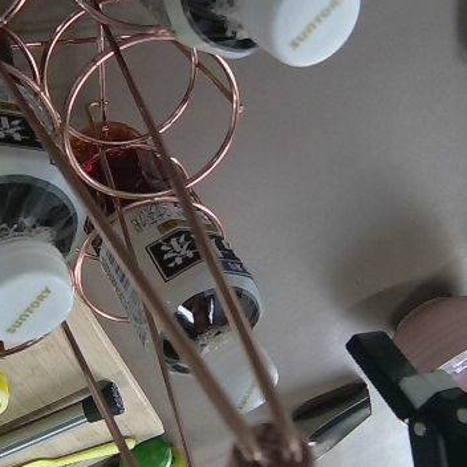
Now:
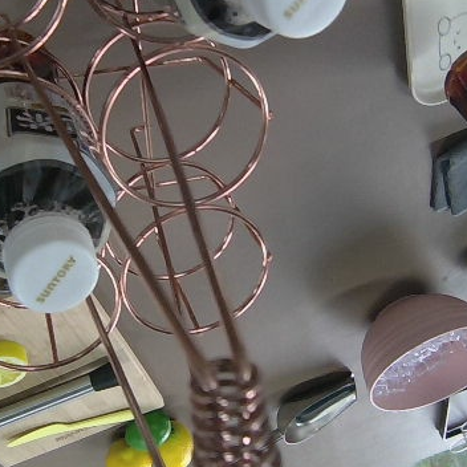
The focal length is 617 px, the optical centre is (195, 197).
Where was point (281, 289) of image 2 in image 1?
[302, 295]
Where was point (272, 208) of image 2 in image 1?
[302, 202]
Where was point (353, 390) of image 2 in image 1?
[368, 404]
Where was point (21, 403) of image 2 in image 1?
[0, 440]
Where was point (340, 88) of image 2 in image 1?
[393, 53]
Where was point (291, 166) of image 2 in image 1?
[328, 150]
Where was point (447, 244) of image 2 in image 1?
out of view
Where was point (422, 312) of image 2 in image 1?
[459, 318]
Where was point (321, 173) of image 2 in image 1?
[361, 158]
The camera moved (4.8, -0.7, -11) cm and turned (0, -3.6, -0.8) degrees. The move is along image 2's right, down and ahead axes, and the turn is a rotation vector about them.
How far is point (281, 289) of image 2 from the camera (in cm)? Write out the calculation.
In image 1: (302, 295)
Lens distortion: small
Corrected for the turn = (302, 295) rotated by (0, 3.6, 0.8) degrees = (341, 298)
Shift in x = 341 − 281 = 60 px
Pixels from centre = 341 − 195 = 146 px
Depth = (focal length × move right − pixels from centre × move ahead) / shift = (617 × 4.8 − 146 × (-11)) / 60 = (2961.6 − (-1606)) / 60 = 4567.6 / 60 = 76.1 cm
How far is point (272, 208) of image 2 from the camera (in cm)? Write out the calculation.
In image 1: (302, 202)
Lens distortion: small
Corrected for the turn = (302, 202) rotated by (0, 3.6, 0.8) degrees = (342, 204)
Shift in x = 342 − 272 = 70 px
Pixels from centre = 342 − 195 = 147 px
Depth = (focal length × move right − pixels from centre × move ahead) / shift = (617 × 4.8 − 147 × (-11)) / 70 = (2961.6 − (-1617)) / 70 = 4578.6 / 70 = 65.4 cm
